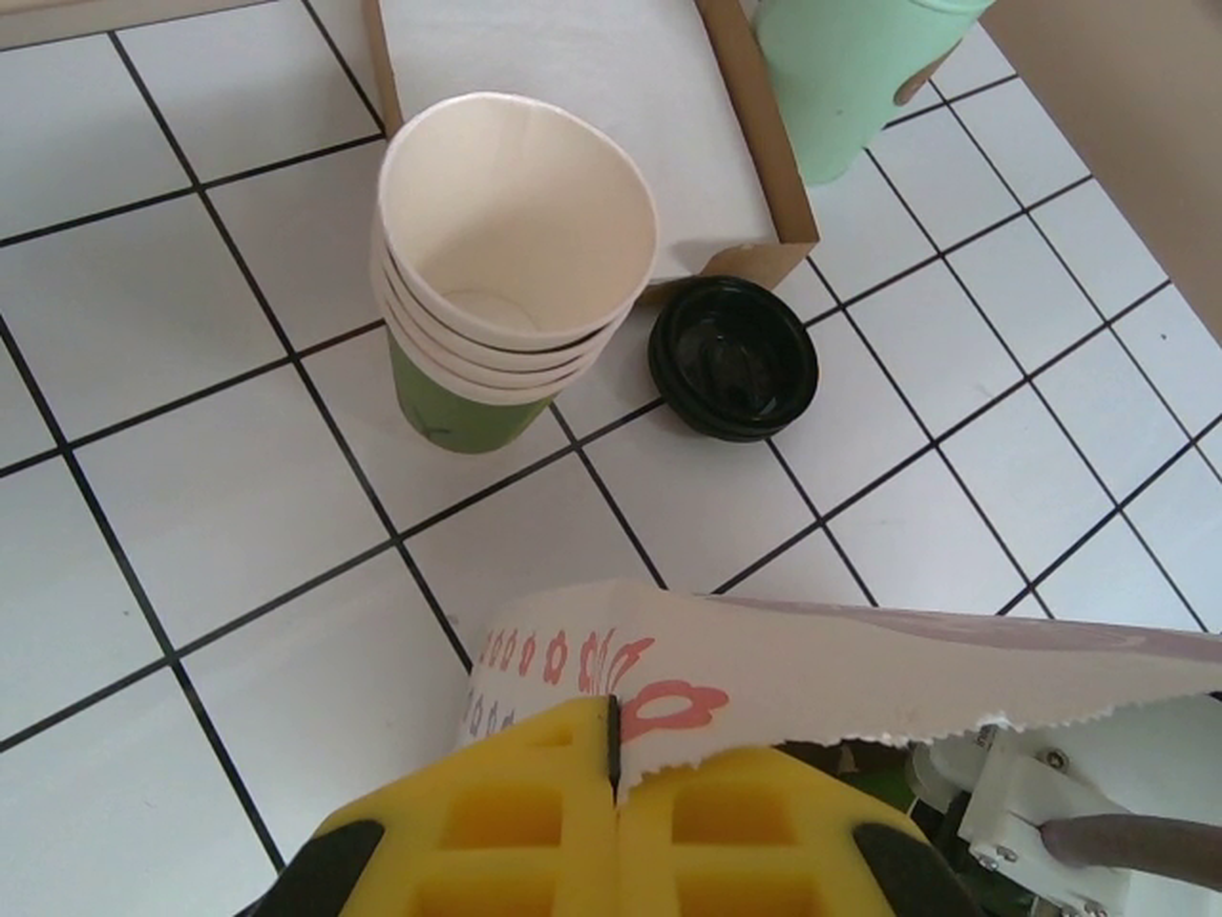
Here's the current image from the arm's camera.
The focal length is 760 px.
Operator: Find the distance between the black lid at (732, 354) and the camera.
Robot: 40.8 centimetres
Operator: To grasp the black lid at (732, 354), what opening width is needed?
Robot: 8.6 centimetres
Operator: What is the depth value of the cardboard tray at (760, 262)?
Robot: 40.3 centimetres
